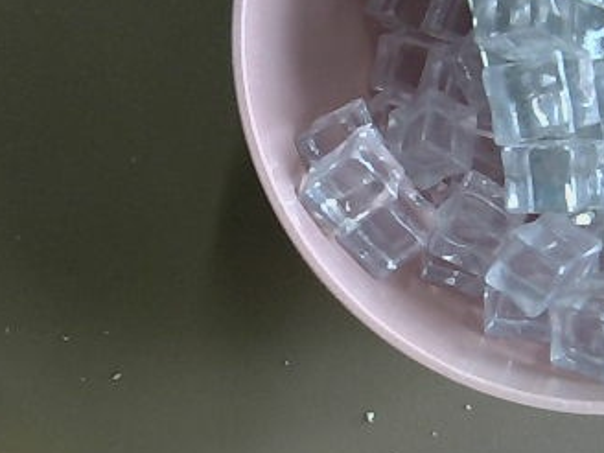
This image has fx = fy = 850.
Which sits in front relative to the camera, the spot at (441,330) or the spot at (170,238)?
spot at (441,330)

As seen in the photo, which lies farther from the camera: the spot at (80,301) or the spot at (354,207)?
spot at (80,301)

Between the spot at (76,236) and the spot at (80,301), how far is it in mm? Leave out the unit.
25

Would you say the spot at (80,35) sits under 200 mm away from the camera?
No

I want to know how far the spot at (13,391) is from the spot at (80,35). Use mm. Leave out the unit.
138

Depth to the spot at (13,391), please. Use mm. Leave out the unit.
323

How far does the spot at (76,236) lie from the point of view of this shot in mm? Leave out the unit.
324

